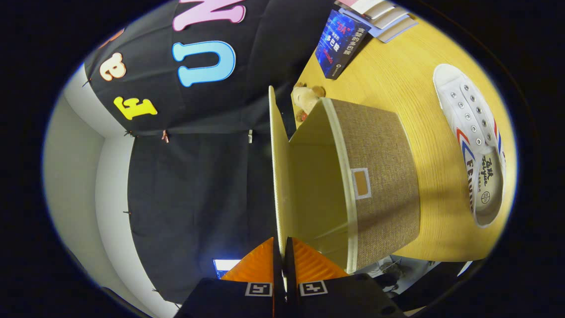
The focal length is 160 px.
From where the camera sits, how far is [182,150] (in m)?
1.094

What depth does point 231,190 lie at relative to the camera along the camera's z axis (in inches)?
41.62

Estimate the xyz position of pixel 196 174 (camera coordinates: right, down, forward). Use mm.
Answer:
(-614, 119, 1049)

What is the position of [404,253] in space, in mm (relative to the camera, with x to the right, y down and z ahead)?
(261, 220, 213)

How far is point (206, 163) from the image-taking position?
1.095 m

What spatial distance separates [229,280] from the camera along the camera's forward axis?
5.9 centimetres

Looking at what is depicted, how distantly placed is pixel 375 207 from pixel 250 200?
977 mm

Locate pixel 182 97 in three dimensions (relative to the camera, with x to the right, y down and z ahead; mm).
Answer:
(-603, -443, 797)

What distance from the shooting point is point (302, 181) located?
35.8cm

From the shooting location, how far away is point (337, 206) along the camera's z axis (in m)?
0.349

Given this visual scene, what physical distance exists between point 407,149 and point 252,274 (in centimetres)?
29.8

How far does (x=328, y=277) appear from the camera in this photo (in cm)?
6.6

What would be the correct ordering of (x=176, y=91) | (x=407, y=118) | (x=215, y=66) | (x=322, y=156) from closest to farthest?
(x=407, y=118), (x=322, y=156), (x=215, y=66), (x=176, y=91)

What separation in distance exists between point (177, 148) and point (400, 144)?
133.8cm

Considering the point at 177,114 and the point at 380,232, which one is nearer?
the point at 380,232

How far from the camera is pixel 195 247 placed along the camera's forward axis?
846 millimetres

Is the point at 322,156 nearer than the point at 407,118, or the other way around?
the point at 407,118

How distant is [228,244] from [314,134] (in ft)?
3.299

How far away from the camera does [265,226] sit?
1.001 meters

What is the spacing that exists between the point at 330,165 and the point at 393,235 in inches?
9.59

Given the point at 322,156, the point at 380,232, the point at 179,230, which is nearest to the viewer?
the point at 380,232

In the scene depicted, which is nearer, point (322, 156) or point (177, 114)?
point (322, 156)

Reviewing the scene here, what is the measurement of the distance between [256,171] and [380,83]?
0.992 metres
